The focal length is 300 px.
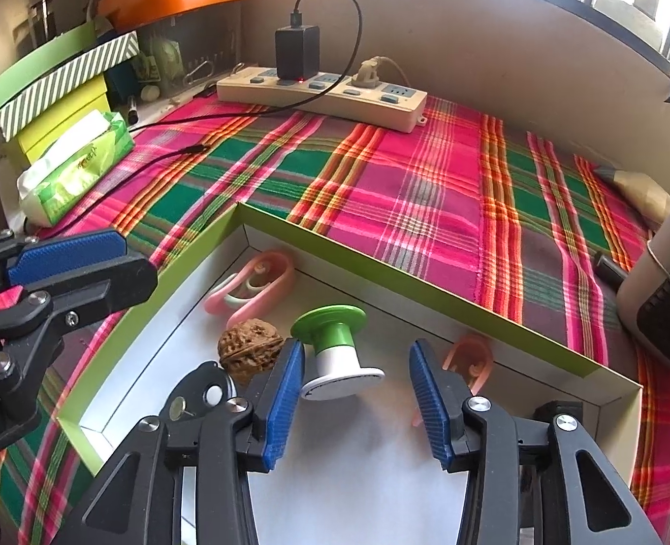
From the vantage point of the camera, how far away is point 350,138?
25.9 centimetres

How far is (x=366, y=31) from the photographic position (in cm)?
34.1

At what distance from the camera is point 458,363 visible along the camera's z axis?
0.395 feet

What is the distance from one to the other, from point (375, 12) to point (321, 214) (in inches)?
14.18

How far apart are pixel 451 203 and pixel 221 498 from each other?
21.6 cm

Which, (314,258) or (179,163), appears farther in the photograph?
(179,163)

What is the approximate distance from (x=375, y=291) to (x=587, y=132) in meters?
0.409

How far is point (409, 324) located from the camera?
14.7 centimetres

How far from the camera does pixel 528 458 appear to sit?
60 millimetres

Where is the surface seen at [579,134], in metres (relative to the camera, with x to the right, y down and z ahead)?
(0.337, -0.194, 0.286)

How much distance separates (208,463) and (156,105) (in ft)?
1.587

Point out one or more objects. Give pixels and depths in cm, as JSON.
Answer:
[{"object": "pink clip", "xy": [258, 279], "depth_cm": 14.7}, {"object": "walnut", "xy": [250, 343], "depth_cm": 11.8}, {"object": "green-and-white spool", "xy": [330, 349], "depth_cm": 11.5}]

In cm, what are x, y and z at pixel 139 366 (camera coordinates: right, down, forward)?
(-10.0, 4.7, 12.4)

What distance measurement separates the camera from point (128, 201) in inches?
8.24

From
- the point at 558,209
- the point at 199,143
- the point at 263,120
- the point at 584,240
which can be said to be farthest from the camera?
the point at 263,120

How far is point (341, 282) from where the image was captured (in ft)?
0.493

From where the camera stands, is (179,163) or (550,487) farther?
(179,163)

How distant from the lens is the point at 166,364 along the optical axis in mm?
133
